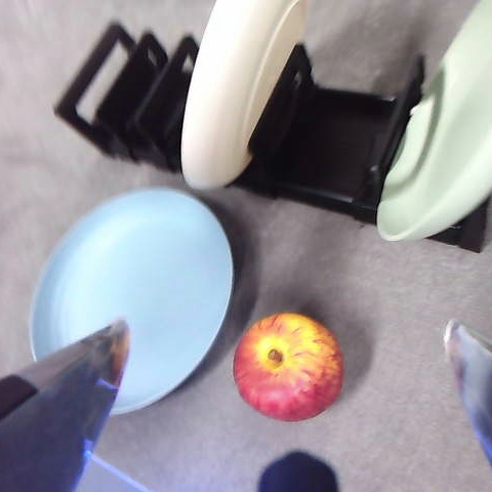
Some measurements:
Prompt: Suppose the blue plate at (130, 292) and a cup placed at the exact middle of the image trade positions. Which way does the cup travel, left or right?
(A) right
(B) left
Response: (B)

Prompt: Which side of the frame, left or right, is free of the blue plate at (130, 292)?
(A) right
(B) left
Response: (A)

